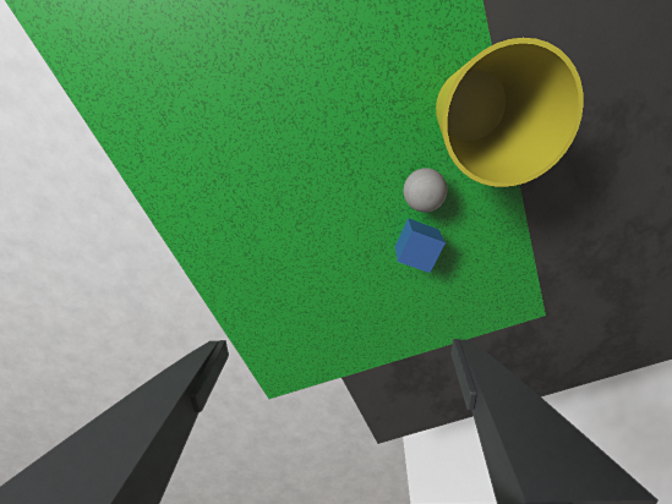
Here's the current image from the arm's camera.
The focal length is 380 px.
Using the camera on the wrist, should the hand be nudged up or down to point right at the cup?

Up.

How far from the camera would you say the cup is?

324 millimetres.

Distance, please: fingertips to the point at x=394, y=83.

264 millimetres.

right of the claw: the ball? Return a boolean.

True

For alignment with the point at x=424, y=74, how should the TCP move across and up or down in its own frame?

Right: 58 millimetres, then up: 85 millimetres.

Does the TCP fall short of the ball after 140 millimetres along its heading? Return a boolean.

True

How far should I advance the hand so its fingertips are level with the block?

215 millimetres.

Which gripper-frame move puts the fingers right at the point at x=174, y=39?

Left: 146 millimetres, then up: 110 millimetres, then forward: 247 millimetres.

